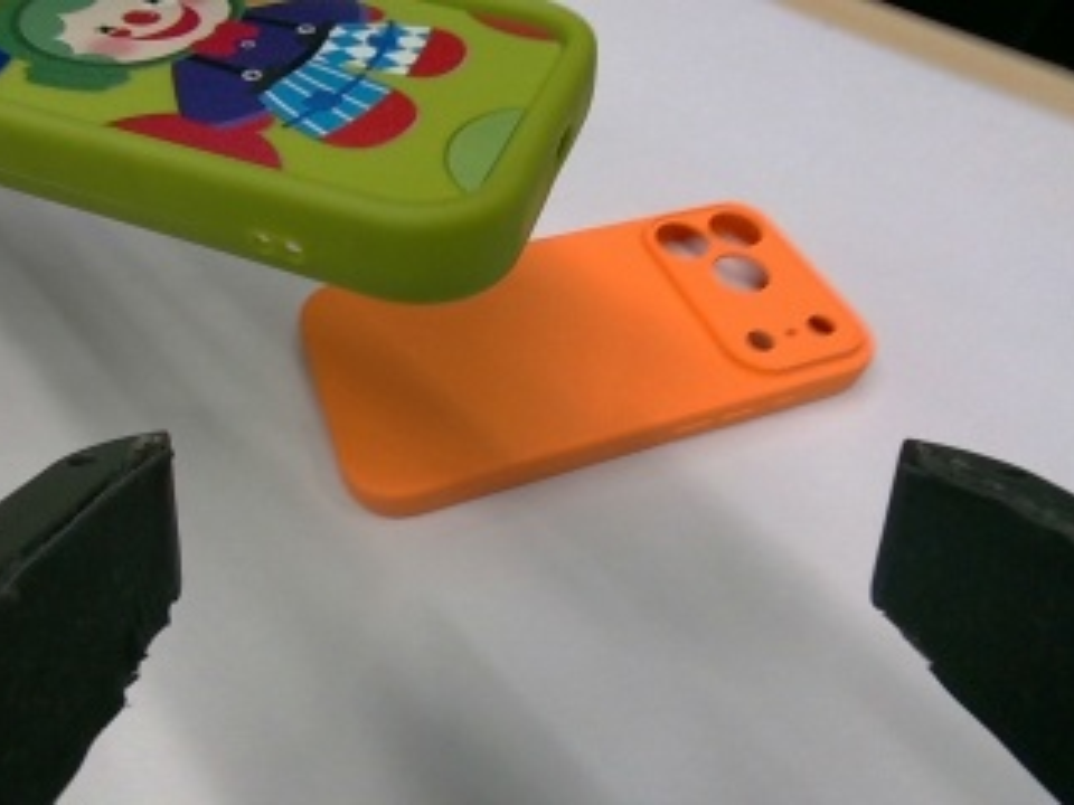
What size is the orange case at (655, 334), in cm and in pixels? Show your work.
Real span ≈ 14.9 cm
Edge pixels: (324, 412), (834, 292)
Span in pixels = √((834 − 324)² + (412 − 292)²) = 524 px
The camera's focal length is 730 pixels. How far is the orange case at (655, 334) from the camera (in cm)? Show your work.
Distance from the camera = focal length × real span / span in pixels = 730 × 14.9 / 524 = 20.8 cm
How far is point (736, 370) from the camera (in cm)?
19.3
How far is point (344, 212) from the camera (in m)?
0.091
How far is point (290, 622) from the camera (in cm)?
16.1
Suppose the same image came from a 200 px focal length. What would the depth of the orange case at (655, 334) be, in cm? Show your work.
Distance from the camera = focal length × real span / span in pixels = 200 × 14.9 / 524 = 5.7 cm
